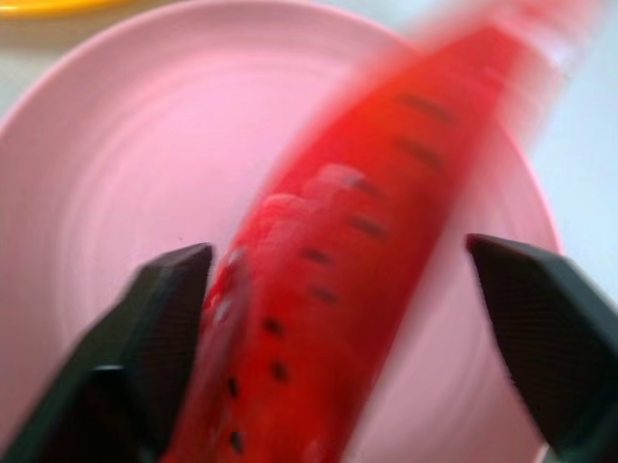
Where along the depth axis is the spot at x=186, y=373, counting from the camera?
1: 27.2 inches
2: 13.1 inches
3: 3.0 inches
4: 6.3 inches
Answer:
3
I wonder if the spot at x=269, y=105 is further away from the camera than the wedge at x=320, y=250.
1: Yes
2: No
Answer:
1
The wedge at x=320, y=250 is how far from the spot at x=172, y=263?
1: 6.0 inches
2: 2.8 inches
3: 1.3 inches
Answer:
3
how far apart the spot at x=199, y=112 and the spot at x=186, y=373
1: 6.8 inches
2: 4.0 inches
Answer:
2
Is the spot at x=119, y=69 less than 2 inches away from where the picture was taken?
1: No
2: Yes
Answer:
1
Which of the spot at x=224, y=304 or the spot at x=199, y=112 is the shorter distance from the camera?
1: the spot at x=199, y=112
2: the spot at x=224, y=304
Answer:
2
